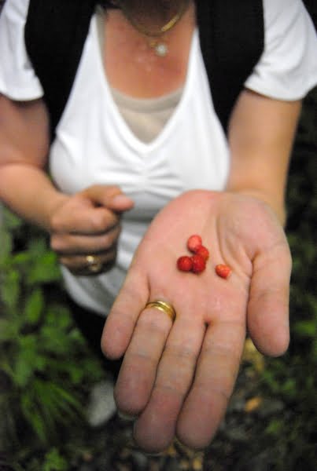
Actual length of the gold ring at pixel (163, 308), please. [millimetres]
about 20 mm
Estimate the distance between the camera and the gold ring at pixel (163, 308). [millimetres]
about 458 mm
